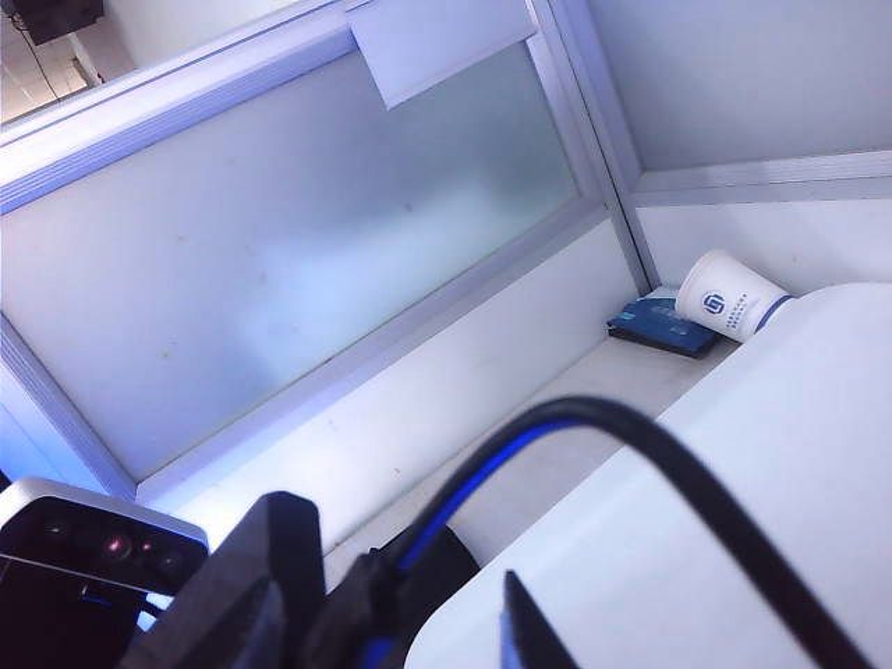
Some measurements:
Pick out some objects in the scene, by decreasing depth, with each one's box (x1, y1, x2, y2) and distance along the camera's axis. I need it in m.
1. blue packet: [608, 290, 719, 358], 0.688 m
2. white paper cup: [676, 249, 792, 341], 0.587 m
3. white rounded panel: [407, 284, 892, 669], 0.423 m
4. silver depth camera: [0, 478, 208, 669], 0.210 m

